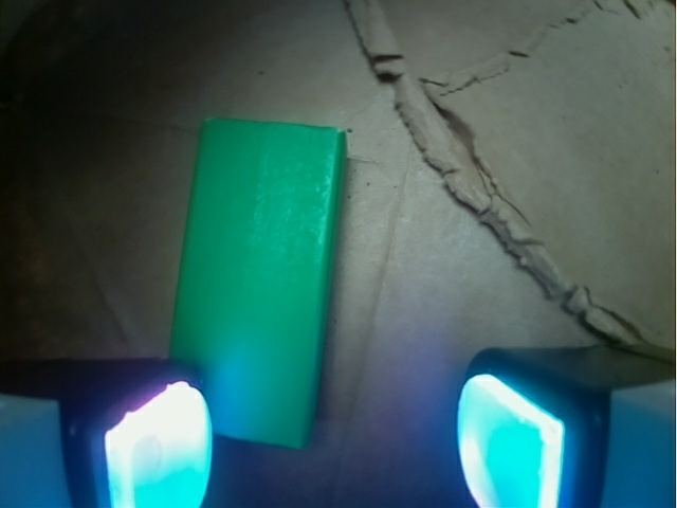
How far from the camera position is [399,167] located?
0.08 m

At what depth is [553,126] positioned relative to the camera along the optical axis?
76 mm

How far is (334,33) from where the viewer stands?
81 mm

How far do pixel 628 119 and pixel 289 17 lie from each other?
84 mm

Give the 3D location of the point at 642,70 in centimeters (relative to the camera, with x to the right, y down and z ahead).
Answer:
(7.8, -4.6, 7.4)

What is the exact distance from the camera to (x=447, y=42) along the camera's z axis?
0.08m

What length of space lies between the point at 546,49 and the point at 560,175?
3.2 centimetres

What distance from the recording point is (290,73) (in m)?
0.08

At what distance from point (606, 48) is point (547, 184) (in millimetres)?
40

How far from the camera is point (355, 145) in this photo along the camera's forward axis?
0.261 feet

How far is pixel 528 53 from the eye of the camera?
0.08 metres

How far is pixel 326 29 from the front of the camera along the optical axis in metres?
0.08

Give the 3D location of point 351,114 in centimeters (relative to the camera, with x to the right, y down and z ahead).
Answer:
(0.7, -3.3, 7.9)

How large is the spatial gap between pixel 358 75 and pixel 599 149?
2.27 inches

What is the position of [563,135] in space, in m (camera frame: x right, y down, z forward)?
(0.055, -0.028, 0.076)

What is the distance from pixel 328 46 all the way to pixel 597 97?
0.06m

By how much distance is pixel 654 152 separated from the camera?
72mm

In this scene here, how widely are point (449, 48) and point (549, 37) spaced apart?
25mm
